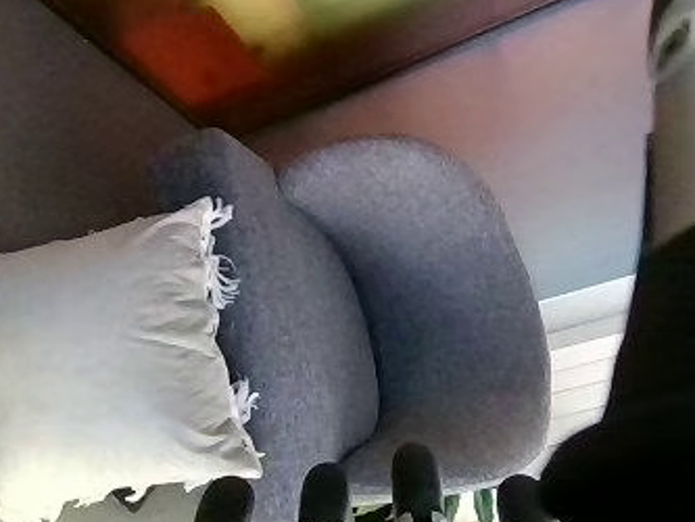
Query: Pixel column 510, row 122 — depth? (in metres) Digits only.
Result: 1.695
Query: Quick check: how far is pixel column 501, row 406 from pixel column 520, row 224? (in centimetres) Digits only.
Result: 52.9
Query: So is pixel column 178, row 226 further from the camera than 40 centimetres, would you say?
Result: Yes
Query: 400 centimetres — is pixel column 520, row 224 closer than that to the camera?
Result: Yes
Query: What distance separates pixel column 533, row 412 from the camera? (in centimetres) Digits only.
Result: 127.6
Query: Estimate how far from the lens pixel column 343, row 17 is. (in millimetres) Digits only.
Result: 1640
